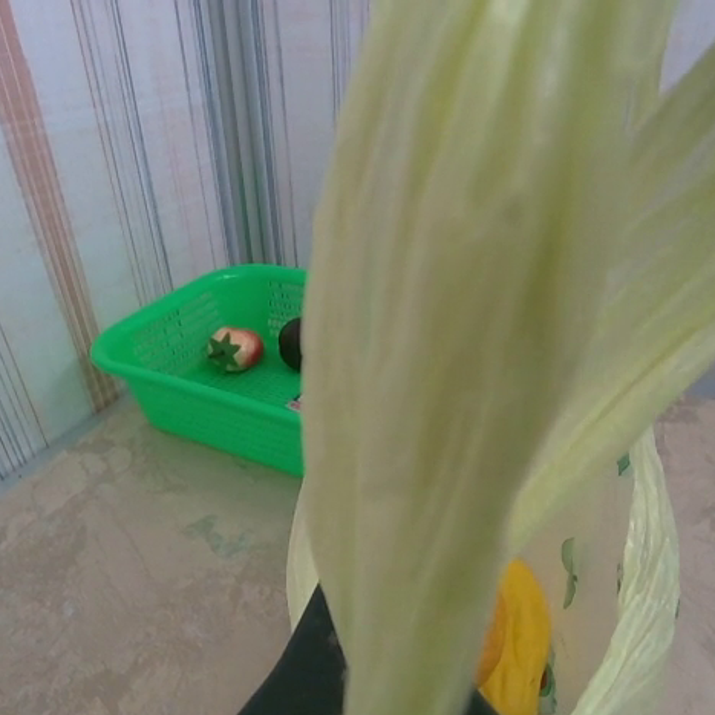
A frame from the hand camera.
The red fruit at (233,351) width in centimetres? Spell it out.
=> Six centimetres
What is the depth value of the red fruit at (233,351) in centimetres? Spell it out.
=> Sixty-eight centimetres
